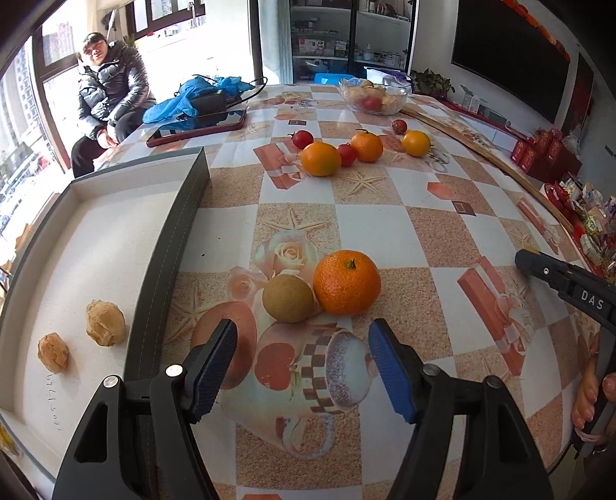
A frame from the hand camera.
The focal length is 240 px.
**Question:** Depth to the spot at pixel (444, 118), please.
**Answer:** 373 mm

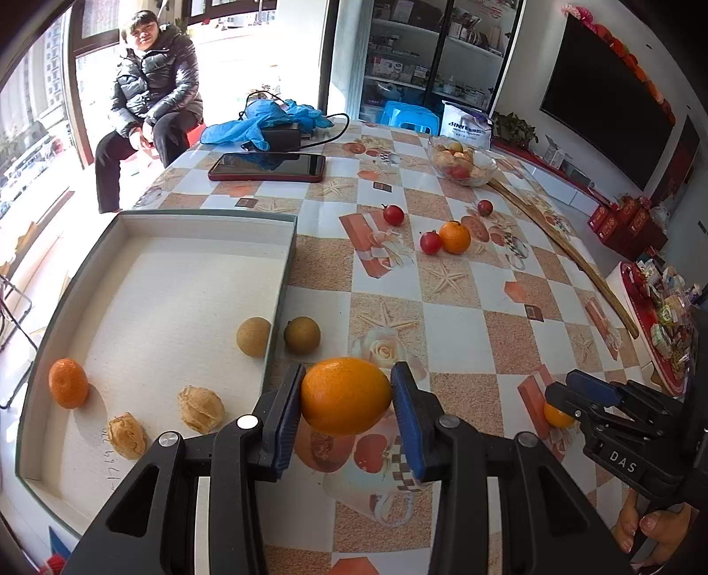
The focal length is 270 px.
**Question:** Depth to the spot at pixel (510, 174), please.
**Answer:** 476 mm

